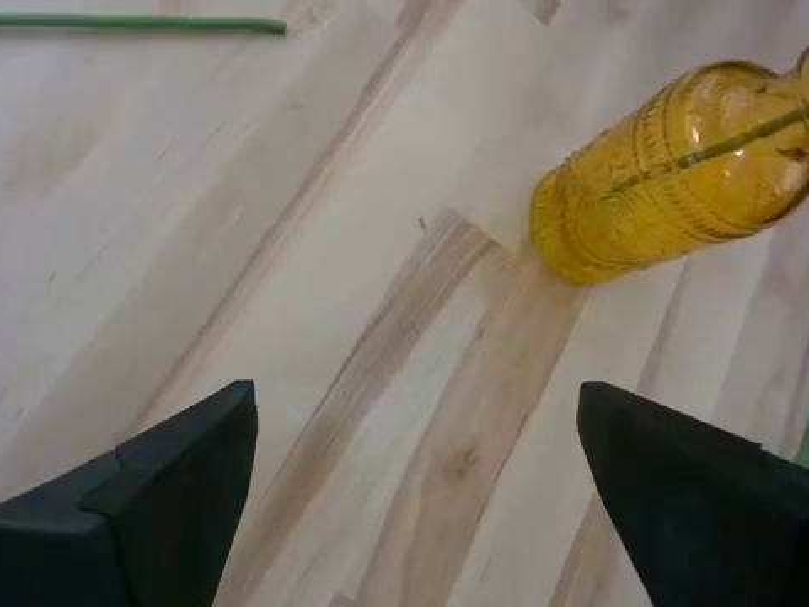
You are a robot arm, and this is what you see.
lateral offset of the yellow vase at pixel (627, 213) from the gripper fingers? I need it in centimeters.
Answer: 8.8 centimeters to the right.
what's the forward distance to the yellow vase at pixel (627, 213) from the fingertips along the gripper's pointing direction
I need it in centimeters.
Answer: 11.3 centimeters.
